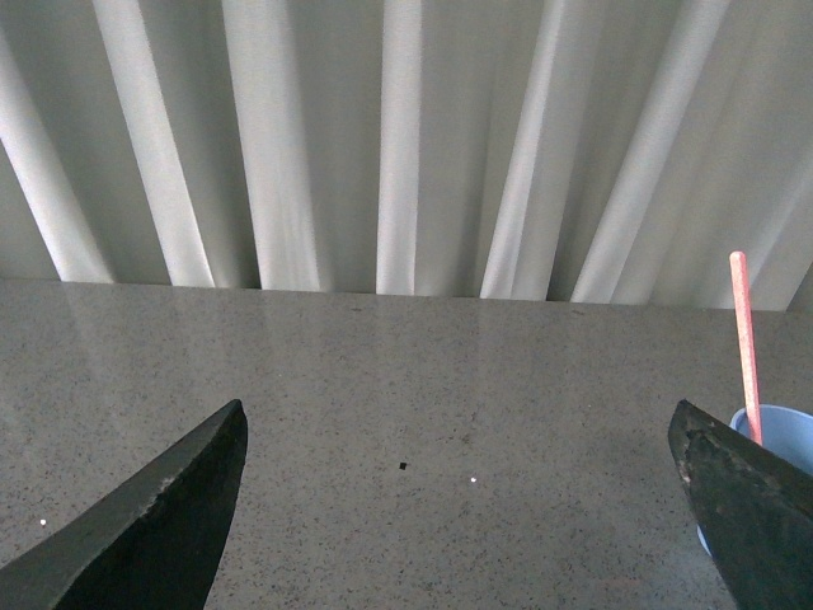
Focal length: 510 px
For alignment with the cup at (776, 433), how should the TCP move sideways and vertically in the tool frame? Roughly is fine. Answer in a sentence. To line the gripper up with the cup at (776, 433), it should move 251 mm to the right and 180 mm down.
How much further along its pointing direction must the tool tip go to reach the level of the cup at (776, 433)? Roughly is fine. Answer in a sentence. The axial distance from the jaws to the cup at (776, 433) is 185 mm.
